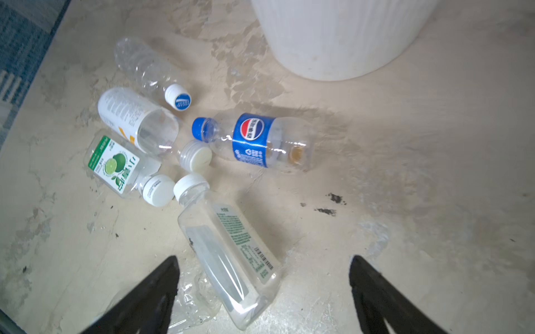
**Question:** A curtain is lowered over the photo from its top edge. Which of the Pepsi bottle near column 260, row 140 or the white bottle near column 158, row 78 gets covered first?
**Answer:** the white bottle

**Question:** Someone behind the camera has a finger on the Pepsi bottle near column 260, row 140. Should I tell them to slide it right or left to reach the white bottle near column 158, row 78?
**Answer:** left

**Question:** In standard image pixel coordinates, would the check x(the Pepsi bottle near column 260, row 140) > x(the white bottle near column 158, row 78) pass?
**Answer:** yes

